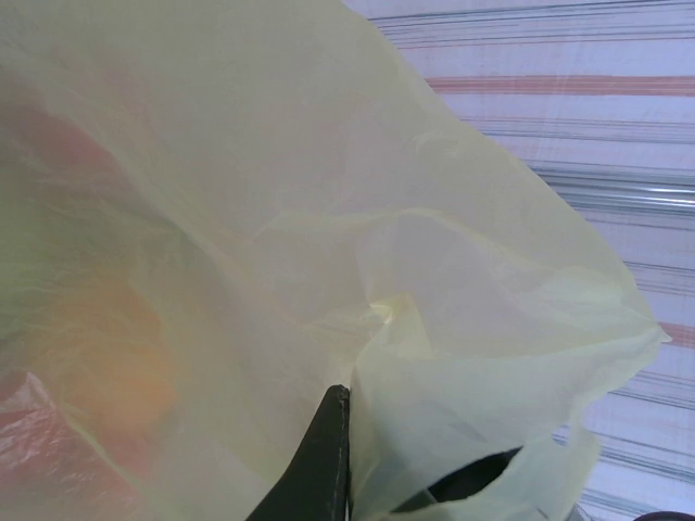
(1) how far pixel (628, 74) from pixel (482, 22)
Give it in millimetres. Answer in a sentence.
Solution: A straight line from pixel (628, 74) to pixel (482, 22) would be 202 millimetres long.
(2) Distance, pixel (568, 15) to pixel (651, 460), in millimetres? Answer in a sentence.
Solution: The actual distance between pixel (568, 15) and pixel (651, 460) is close to 712 millimetres.
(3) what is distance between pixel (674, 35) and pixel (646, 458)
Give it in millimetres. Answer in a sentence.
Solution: The 3D distance between pixel (674, 35) and pixel (646, 458) comes to 654 millimetres.
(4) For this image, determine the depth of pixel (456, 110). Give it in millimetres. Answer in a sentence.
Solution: Relative to the camera, pixel (456, 110) sits at a depth of 679 millimetres.
